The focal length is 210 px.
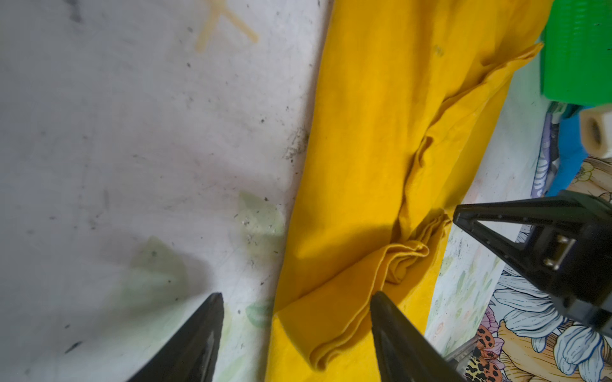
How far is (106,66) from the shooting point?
0.065 meters

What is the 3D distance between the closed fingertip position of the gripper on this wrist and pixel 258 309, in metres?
0.040

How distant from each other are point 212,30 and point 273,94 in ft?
0.101

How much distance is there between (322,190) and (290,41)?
0.066m

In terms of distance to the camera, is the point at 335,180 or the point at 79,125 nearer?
the point at 79,125

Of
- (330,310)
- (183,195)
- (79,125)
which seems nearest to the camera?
(79,125)

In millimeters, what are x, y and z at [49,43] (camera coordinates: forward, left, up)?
(58, 67, 36)

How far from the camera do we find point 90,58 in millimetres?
63

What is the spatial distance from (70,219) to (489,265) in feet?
2.064

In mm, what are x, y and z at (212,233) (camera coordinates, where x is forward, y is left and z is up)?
(97, 38, -21)

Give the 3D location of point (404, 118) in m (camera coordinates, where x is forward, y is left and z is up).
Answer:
(0.121, -0.060, 0.035)

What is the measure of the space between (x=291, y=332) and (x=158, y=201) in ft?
0.258

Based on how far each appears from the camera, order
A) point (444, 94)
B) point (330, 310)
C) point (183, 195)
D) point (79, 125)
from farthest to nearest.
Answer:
point (444, 94)
point (330, 310)
point (183, 195)
point (79, 125)

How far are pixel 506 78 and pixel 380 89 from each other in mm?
148

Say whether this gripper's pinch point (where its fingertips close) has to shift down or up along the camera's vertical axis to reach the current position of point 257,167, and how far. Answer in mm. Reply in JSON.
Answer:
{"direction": "up", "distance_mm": 58}

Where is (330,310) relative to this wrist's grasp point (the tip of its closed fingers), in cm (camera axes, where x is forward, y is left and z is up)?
(1.3, -1.7, -0.8)

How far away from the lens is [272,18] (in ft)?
0.288

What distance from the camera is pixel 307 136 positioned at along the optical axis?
11.2cm

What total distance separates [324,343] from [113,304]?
0.086 m

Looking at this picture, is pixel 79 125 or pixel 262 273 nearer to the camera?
pixel 79 125

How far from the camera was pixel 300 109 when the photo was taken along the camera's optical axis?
0.346 feet

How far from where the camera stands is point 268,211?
11.0 cm

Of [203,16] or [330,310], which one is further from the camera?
[330,310]

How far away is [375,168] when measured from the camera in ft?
0.410

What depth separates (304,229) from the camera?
11.2 cm

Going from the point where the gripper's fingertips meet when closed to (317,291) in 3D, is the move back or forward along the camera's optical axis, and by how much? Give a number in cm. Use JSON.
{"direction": "forward", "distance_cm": 2.6}

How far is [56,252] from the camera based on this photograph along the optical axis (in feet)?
0.228
